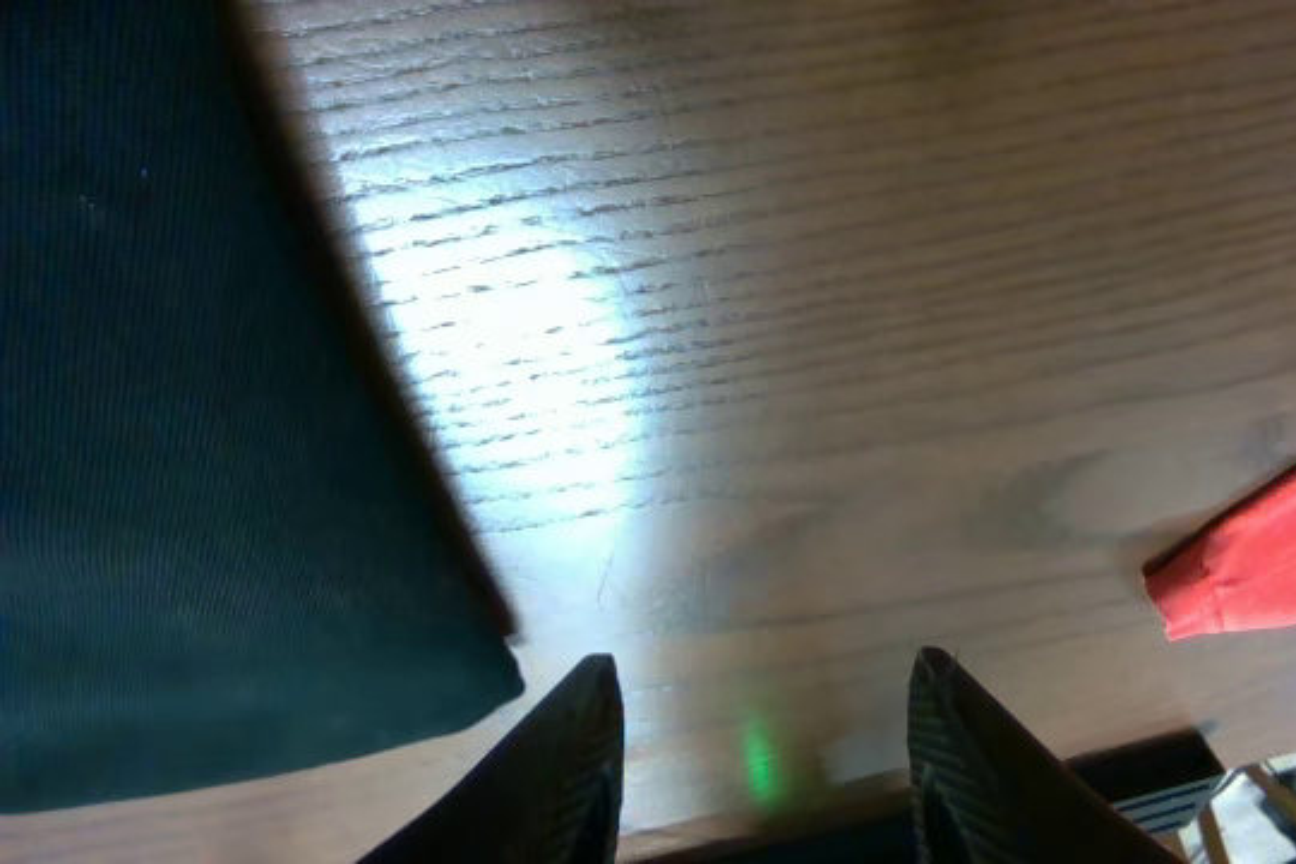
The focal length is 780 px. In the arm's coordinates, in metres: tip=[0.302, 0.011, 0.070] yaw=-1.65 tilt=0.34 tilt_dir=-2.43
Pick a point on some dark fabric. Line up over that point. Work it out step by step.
Dark fabric: pixel (248, 622)
Where the gripper would land: (661, 352)
Error right in the image: about -0.098 m
Error up in the image: about -0.057 m
Image right, in the arm's axes = (cos(yaw), sin(yaw)) = (cos(-1.65), sin(-1.65)) = (-0.079, -0.997)
Image up, in the arm's axes = (-sin(yaw), cos(yaw)) = (0.997, -0.079)
Move = error right * image right + error up * image up = -0.098 * (-0.079, -0.997) + (-0.057) * (0.997, -0.079) = (-0.049, 0.102) m
New position = tip + move = (0.302, 0.011) + (-0.049, 0.102) = (0.253, 0.113) m
Distance to move = sqrt((-0.049)^2 + 0.102^2) = 0.113 m
Lined up already (within 0.02 m)? 0.113 >= 0.02, so no
